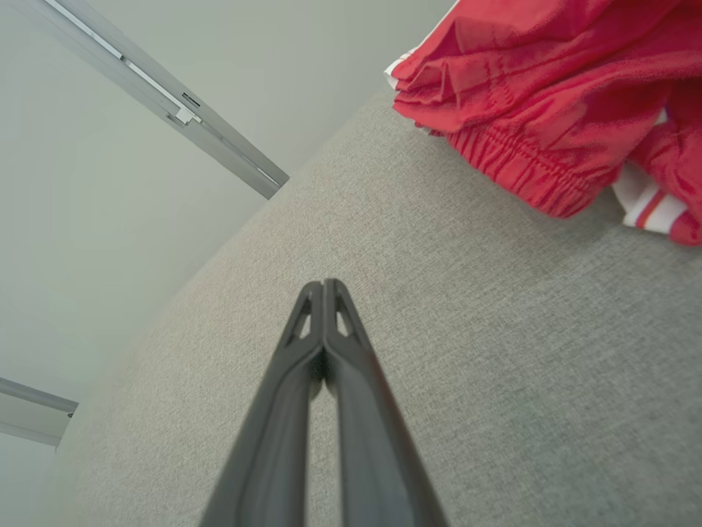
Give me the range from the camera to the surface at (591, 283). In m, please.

I'd estimate 0.153 m.

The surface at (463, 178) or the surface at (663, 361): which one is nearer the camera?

The surface at (663, 361) is closer.

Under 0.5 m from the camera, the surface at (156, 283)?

No.

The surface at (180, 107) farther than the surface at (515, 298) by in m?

The surface at (180, 107) is farther by 0.471 m.

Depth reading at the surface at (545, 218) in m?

0.178 m or so.

